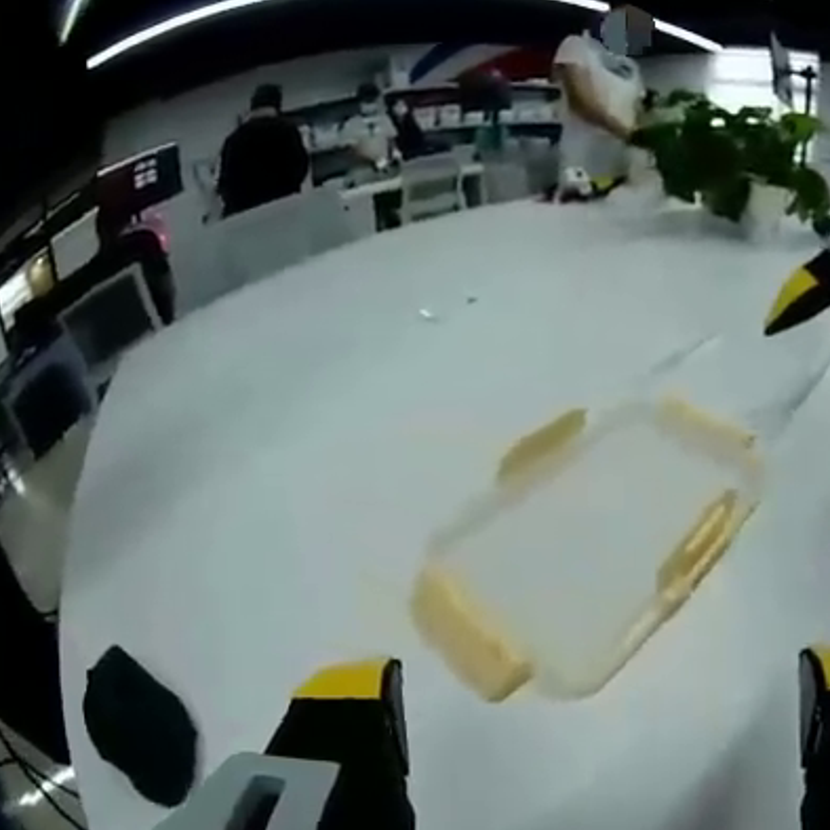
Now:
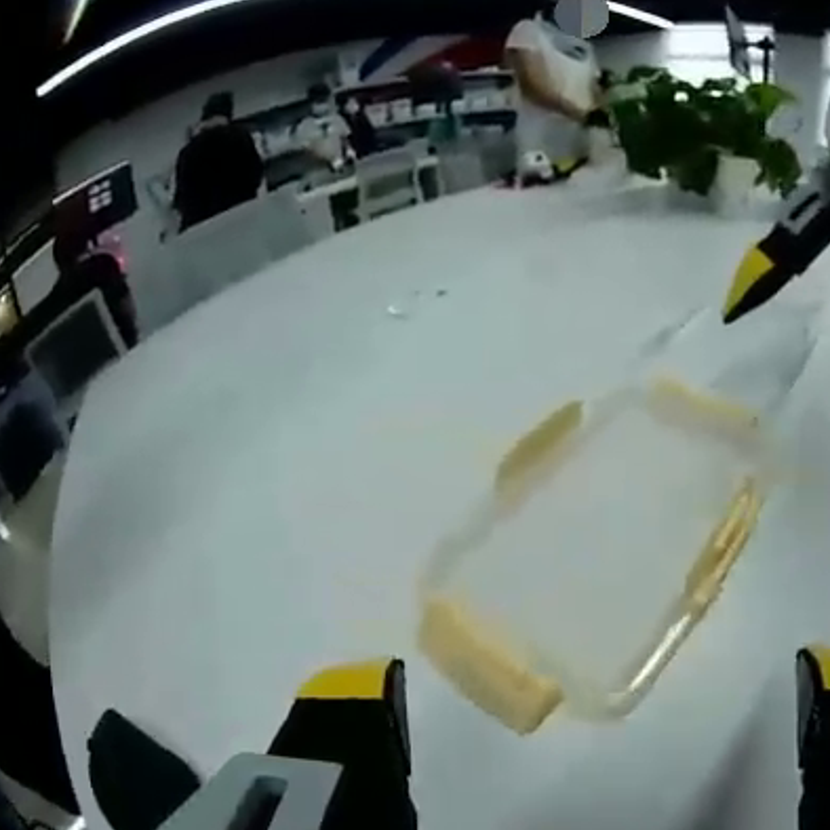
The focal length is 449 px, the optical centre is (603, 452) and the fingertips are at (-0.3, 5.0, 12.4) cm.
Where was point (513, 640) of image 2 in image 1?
[497, 621]
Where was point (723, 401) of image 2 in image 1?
[723, 421]
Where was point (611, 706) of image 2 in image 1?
[579, 687]
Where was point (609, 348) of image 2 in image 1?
[623, 364]
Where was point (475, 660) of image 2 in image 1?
[459, 636]
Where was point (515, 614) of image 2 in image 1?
[500, 596]
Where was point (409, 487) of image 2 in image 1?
[419, 476]
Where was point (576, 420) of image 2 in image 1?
[578, 426]
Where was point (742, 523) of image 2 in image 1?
[719, 531]
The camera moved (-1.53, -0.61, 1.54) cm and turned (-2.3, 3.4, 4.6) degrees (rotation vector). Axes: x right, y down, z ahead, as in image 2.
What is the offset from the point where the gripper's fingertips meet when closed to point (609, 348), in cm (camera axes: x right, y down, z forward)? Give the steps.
Match in image 1: (623, 364)
Lens distortion: small
Corrected for the turn = (623, 364) rotated by (2.3, -3.4, -4.6) degrees = (589, 345)
Parallax in x = 589 - 609 = -20 px
Pixels from centre = 589 - 603 = -14 px
Depth = (focal length · move right - pixels from centre · move ahead) / parallax = (449 · (-1.53) - (-14) · 1.54) / (-20) = (-686.97 - (-21.56)) / (-20) = -665.41 / (-20) = 33.3 cm
Right of the camera = (x - centre x) · depth / focal length = (609 - 603) · 33.3 / 449 = 0.4 cm
Down from the camera = (y - centre y) · depth / focal length = (348 - 452) · 33.3 / 449 = -7.7 cm
Offset = (right, down, depth) - fingertips = (0.4, -7.7, 33.3) - (-0.3, 5.0, 12.4) = (0.7, -12.7, 20.9) cm
Between the fingers? no
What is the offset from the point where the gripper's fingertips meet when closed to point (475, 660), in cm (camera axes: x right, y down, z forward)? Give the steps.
Match in image 1: (459, 636)
Lens distortion: too large to triangulate
Estimated depth ≈ 14.9 cm
Right of the camera ≈ -4.8 cm
Down from the camera ≈ 7.7 cm
Offset = (right, down, depth) - fingertips = (-4.8, 7.7, 14.9) - (-0.3, 5.0, 12.4) = (-4.5, 2.7, 2.5) cm
Between the fingers? no
